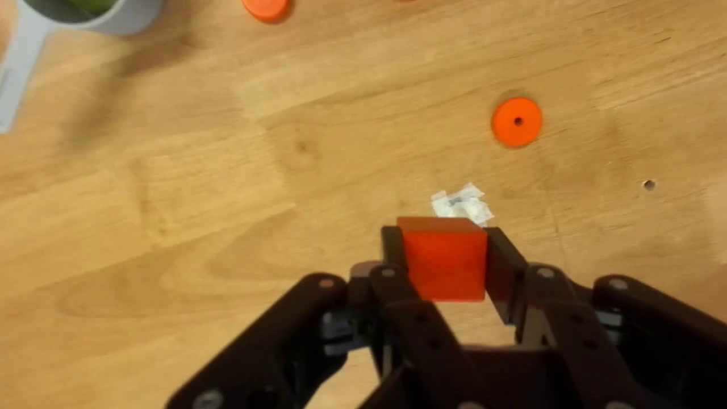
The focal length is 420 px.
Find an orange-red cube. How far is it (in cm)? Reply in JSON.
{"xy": [446, 266], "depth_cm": 15.9}
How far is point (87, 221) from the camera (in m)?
0.358
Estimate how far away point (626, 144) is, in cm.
33.4
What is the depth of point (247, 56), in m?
0.326
